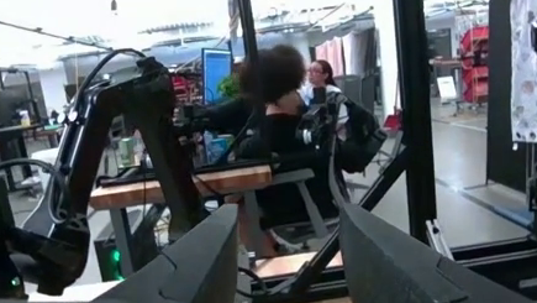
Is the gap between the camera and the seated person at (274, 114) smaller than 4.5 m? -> yes
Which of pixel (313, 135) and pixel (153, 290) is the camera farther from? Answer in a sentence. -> It's pixel (313, 135).
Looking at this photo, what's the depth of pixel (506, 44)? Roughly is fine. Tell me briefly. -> 3.5 m from the camera.
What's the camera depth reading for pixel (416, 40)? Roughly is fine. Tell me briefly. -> 0.6 m.
